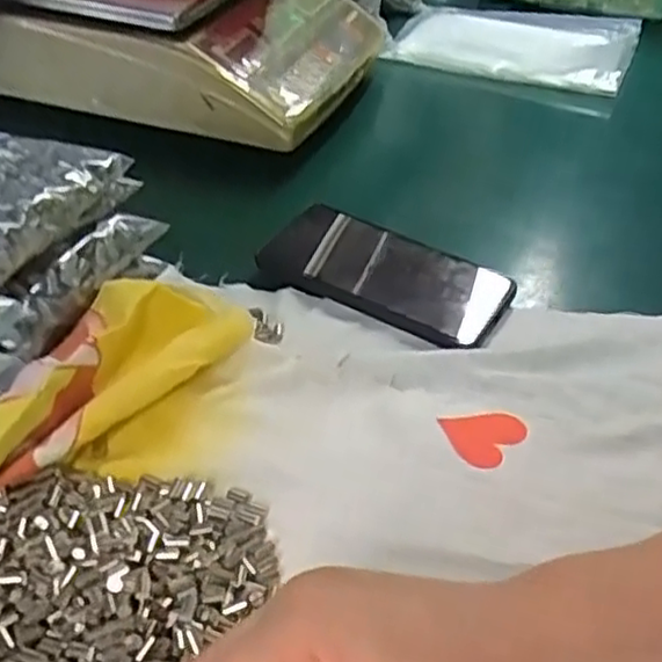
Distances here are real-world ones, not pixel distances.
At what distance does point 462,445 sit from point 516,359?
7.1 cm

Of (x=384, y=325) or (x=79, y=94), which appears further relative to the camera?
(x=79, y=94)

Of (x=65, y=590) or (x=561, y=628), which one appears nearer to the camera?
(x=561, y=628)

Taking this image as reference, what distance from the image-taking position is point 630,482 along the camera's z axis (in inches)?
15.47

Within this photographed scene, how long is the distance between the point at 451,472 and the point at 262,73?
1.270 ft

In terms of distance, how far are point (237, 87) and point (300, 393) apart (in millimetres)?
296

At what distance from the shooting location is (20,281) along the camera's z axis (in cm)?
42.8

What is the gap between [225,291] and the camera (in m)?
0.520

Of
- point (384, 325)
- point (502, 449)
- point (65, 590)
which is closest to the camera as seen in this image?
point (65, 590)

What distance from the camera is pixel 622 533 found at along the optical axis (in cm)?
36.8

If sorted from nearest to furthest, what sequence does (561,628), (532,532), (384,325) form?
(561,628) < (532,532) < (384,325)

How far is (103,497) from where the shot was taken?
382 millimetres

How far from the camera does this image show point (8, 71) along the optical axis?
689mm

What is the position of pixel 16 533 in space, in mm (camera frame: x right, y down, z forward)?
(-143, 93, 363)

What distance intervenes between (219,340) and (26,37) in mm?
373

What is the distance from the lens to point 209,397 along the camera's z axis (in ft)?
1.432

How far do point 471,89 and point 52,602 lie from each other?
66.7 centimetres

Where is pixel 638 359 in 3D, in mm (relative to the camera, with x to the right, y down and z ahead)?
(186, 18, 463)

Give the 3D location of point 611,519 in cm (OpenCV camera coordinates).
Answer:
(13.8, 9.3, 37.2)

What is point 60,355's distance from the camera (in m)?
0.422

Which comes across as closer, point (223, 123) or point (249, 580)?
point (249, 580)

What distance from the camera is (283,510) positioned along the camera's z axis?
379 millimetres

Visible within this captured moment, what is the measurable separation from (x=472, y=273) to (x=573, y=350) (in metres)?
0.089
